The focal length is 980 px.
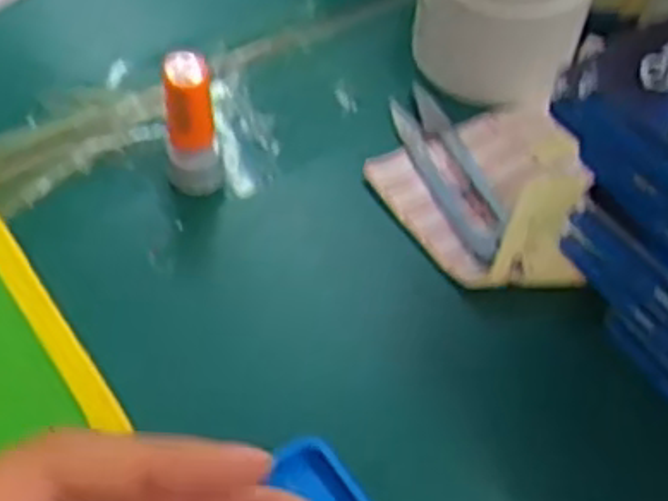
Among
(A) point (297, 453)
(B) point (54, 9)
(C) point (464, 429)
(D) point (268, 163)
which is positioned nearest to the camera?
(A) point (297, 453)

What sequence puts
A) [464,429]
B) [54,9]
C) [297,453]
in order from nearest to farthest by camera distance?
1. [297,453]
2. [464,429]
3. [54,9]

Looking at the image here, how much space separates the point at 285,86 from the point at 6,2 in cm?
15.2

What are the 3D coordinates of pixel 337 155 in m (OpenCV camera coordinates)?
(0.002, -0.042, 0.427)

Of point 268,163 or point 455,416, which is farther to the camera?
point 268,163

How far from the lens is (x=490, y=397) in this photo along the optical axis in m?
0.371

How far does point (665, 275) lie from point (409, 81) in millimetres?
174

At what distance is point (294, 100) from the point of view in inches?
17.54

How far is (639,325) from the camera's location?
344 millimetres

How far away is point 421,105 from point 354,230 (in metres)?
0.074

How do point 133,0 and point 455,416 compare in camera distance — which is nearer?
point 455,416

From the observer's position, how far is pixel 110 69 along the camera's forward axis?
0.462 m

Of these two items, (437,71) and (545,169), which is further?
(437,71)

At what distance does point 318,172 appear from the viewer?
16.64 inches

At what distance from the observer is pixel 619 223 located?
33.3 cm

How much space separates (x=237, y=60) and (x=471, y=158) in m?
0.122

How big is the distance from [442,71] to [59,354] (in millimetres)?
217

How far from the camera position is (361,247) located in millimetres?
405

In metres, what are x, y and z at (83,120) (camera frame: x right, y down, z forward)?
(-0.109, -0.057, 0.429)

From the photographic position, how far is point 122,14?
1.592 ft

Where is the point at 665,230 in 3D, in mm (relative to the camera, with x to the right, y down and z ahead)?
(106, -6, 313)

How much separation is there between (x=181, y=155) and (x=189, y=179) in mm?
13

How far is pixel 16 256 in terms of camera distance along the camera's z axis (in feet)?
1.195
